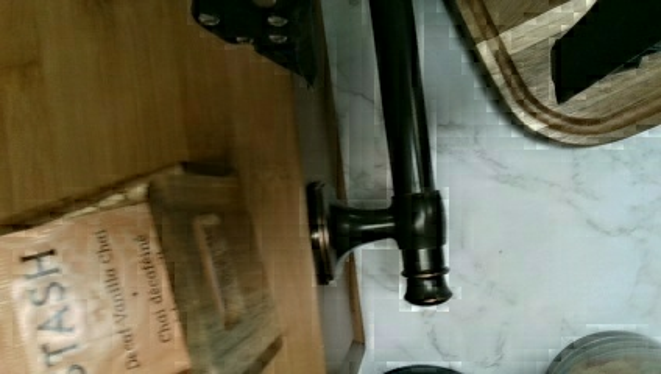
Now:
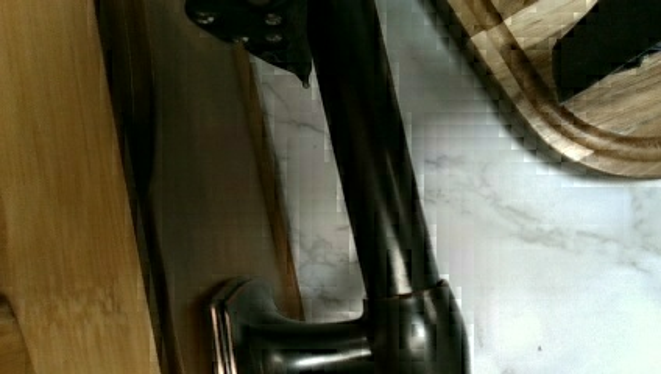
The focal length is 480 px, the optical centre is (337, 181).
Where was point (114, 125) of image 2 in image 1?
[289, 91]
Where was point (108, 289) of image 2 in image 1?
[283, 167]
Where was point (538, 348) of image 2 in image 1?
[499, 251]
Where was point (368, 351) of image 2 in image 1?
[393, 224]
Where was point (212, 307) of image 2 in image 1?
[315, 193]
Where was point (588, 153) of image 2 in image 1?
[544, 126]
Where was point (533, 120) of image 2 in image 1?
[511, 102]
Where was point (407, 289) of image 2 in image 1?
[418, 190]
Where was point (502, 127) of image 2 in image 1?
[492, 105]
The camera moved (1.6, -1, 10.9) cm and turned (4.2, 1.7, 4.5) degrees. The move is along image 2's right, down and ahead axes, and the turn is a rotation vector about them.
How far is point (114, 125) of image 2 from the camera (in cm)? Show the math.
Same point in image 1: (289, 91)
Lens distortion: small
With the camera's turn undone = (289, 91) rotated by (-4.2, -1.7, -4.5) degrees = (270, 131)
Parallax in x = 270 - 114 = 156 px
Pixels from centre = 270 - 337 = -67 px
Depth = (focal length · move right - pixels from centre · move ahead) / parallax = (480 · 1.6 - (-67) · 10.9) / 156 = (768 - (-730.3)) / 156 = 1498.3 / 156 = 9.6 cm
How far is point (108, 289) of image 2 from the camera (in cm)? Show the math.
Same point in image 1: (283, 167)
Lens distortion: small
With the camera's turn undone = (283, 167) rotated by (-4.2, -1.7, -4.5) degrees = (269, 207)
Parallax in x = 269 - 108 = 161 px
Pixels from centre = 269 - 337 = -68 px
Depth = (focal length · move right - pixels from centre · move ahead) / parallax = (480 · 1.6 - (-68) · 10.9) / 161 = (768 - (-741.2)) / 161 = 1509.2 / 161 = 9.4 cm
